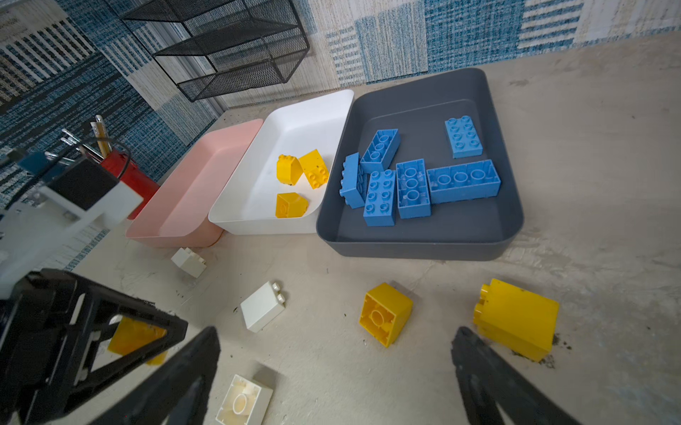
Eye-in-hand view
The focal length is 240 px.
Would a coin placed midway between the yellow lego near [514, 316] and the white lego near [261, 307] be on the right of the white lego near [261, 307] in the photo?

Yes

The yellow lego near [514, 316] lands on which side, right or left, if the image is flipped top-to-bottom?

Right

